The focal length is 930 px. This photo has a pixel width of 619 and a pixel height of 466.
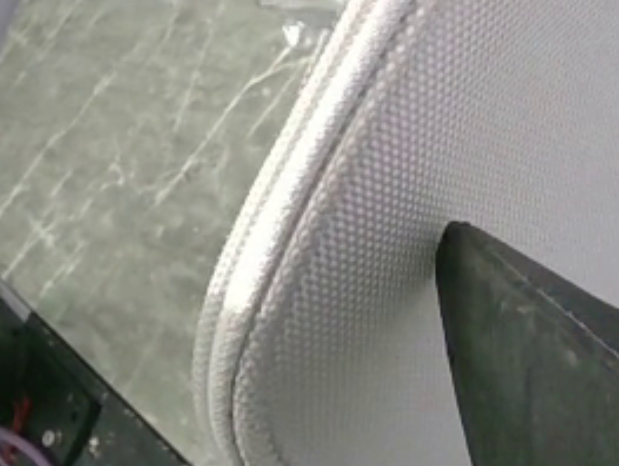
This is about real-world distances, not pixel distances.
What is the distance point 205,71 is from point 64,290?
0.190 m

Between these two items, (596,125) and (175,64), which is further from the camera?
(175,64)

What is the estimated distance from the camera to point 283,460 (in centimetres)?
14.4

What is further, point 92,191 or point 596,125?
point 92,191

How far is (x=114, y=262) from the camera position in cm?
63.9

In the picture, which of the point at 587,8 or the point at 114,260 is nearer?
the point at 587,8

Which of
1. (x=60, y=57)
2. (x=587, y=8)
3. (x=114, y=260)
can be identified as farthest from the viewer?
(x=60, y=57)

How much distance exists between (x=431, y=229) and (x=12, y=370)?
1.825ft

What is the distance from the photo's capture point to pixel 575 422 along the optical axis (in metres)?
0.099

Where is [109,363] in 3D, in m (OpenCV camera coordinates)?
(-0.133, 0.086, 0.615)

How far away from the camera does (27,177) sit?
2.423 ft

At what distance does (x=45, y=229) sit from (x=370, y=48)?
2.011 feet

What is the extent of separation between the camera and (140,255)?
0.623m

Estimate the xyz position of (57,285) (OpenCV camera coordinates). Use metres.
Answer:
(-0.186, 0.039, 0.674)

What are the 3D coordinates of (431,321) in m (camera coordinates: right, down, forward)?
(0.019, 0.014, 0.156)

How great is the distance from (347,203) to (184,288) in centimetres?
46.4

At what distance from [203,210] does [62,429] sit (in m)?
0.174

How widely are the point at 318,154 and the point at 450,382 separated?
0.055 metres

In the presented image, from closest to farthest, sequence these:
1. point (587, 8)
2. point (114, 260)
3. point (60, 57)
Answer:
1. point (587, 8)
2. point (114, 260)
3. point (60, 57)

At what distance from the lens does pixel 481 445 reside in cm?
13.2

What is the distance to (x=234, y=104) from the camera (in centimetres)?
60.2

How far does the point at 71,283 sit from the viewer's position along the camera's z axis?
0.664m

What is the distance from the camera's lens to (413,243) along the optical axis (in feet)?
0.478
